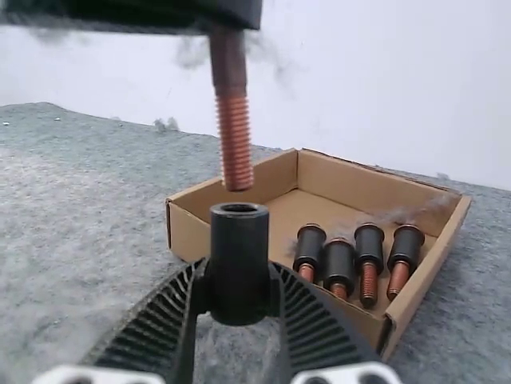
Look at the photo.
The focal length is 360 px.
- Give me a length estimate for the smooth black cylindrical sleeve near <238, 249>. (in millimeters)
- It comes to about 38 mm.
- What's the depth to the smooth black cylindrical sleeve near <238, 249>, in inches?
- Looks like 4.3 in.
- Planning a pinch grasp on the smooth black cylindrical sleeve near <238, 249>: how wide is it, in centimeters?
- Just about 1.9 cm.
